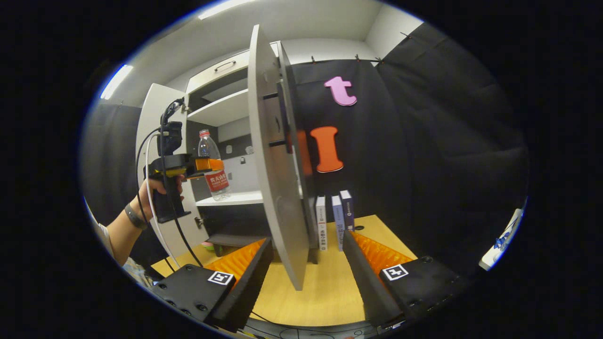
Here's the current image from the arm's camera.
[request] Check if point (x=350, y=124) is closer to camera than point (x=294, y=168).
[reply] No.
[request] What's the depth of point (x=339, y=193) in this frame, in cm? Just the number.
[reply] 72.1
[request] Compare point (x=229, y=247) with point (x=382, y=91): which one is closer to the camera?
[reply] point (x=229, y=247)
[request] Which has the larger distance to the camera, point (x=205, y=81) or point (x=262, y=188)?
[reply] point (x=205, y=81)
